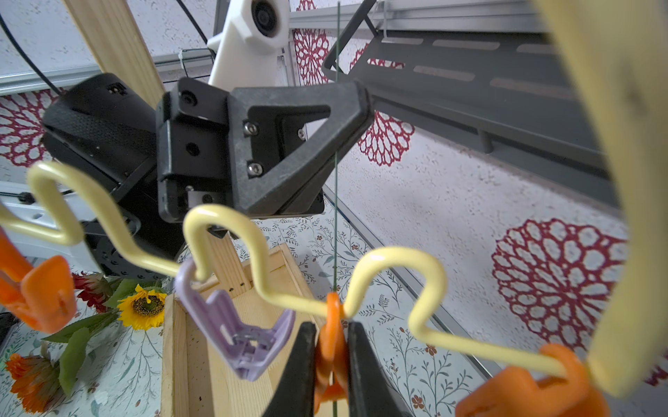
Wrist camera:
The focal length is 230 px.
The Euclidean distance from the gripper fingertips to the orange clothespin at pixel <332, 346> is 0.7 in.
